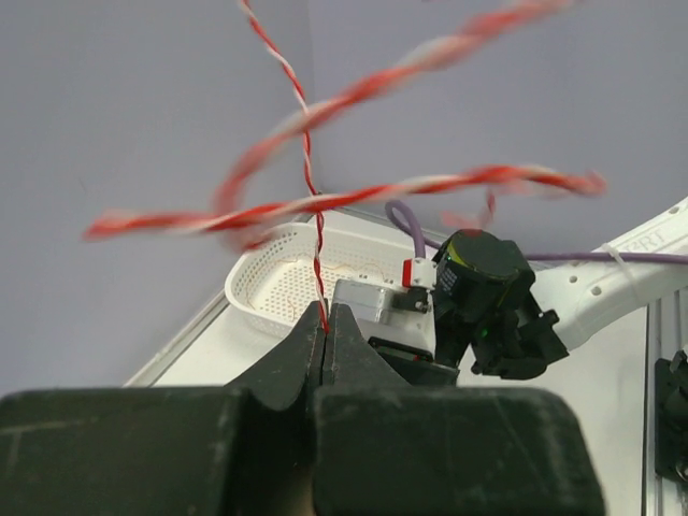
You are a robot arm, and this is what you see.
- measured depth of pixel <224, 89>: 679 mm.
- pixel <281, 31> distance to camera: 751 mm.
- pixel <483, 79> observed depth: 735 mm.
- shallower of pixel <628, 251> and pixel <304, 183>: Pixel <628, 251>.
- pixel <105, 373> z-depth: 645 mm.
